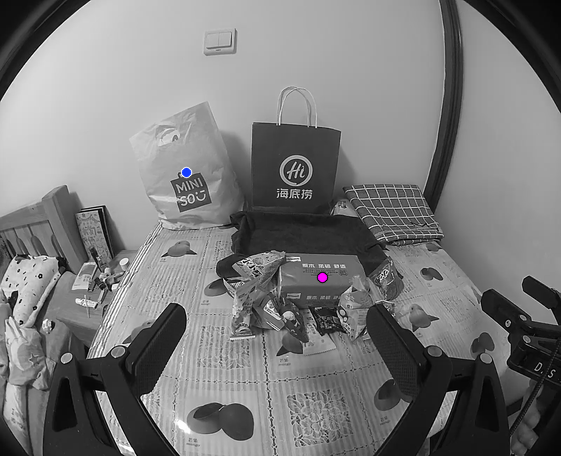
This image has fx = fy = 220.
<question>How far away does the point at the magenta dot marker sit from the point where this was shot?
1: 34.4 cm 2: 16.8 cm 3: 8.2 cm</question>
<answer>1</answer>
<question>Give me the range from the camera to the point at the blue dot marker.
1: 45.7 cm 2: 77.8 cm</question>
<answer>1</answer>
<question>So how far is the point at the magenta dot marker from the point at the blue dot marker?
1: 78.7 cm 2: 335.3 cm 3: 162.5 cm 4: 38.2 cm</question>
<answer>4</answer>
